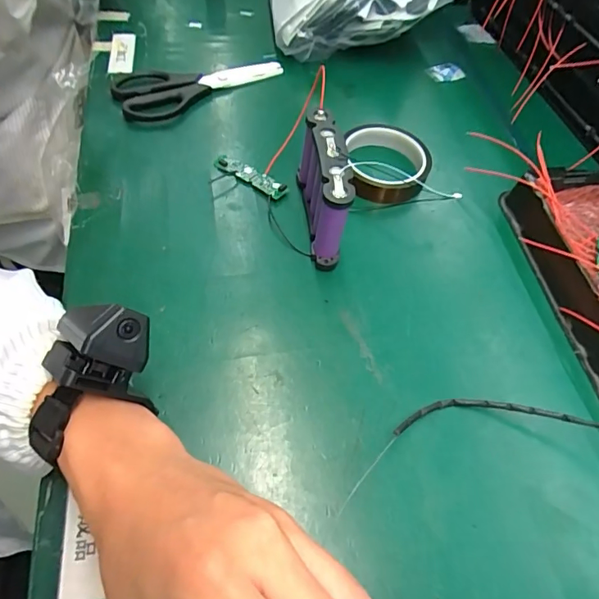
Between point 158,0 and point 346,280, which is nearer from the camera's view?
point 346,280

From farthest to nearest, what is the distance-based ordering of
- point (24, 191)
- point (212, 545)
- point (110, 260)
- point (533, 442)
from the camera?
1. point (24, 191)
2. point (110, 260)
3. point (533, 442)
4. point (212, 545)

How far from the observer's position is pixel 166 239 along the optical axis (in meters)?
0.394

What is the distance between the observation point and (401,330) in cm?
37.5

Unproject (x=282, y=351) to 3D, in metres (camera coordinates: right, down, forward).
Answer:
(-0.013, 0.040, 0.352)

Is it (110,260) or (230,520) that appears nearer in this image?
(230,520)

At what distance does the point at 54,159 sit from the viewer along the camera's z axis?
1.934ft

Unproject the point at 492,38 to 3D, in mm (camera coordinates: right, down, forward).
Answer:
(258, -351, 609)

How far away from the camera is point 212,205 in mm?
428

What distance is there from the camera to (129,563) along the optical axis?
183mm

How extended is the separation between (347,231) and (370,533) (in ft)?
0.798

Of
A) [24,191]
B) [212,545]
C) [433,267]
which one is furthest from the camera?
[24,191]

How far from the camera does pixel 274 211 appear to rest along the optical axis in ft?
1.432

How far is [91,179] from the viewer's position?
0.429 metres

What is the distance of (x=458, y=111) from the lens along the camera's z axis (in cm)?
55.1

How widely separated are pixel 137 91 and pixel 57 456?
1.335 feet

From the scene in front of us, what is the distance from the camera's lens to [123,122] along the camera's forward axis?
48.5 centimetres

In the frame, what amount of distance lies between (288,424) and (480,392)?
5.75 inches

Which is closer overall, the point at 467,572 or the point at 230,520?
the point at 230,520

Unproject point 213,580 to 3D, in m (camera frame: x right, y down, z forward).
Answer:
(-0.029, 0.094, 0.153)

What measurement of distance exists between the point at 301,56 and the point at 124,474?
0.521 metres

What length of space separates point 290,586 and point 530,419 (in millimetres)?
244

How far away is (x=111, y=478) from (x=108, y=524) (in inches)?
0.81
